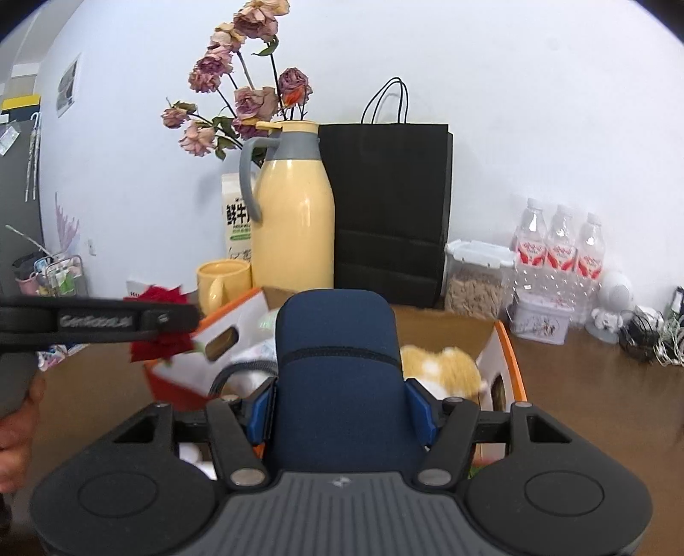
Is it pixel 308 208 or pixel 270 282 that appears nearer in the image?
pixel 308 208

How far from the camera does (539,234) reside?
1.602 feet

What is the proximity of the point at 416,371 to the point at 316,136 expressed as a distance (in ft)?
1.239

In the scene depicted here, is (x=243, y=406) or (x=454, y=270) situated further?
(x=454, y=270)

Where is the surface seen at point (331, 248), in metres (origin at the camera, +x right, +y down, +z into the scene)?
(-0.018, -0.097, 0.505)

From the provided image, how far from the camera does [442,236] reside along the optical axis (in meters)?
0.496

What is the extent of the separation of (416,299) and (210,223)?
0.626 meters

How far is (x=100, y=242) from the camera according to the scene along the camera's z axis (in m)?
1.169

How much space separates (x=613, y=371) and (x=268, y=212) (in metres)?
0.600

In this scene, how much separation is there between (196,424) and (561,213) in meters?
0.625

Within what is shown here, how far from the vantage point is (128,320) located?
0.407 ft

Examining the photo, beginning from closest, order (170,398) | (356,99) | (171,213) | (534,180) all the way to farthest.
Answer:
(170,398)
(534,180)
(356,99)
(171,213)

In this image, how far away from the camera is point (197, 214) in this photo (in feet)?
2.788

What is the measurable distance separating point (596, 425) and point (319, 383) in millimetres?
360

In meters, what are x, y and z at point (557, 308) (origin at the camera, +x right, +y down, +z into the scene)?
(0.350, 0.000, 0.435)

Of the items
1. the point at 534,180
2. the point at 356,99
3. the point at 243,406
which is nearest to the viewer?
the point at 243,406

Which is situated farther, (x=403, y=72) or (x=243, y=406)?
(x=403, y=72)

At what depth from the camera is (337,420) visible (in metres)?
0.109

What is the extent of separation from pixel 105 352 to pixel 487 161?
2.408 feet

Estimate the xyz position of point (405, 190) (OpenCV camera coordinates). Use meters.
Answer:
(0.105, -0.196, 0.496)

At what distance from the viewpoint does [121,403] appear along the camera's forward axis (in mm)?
291

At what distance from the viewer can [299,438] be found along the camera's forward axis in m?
0.106

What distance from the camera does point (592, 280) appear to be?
45.2 centimetres
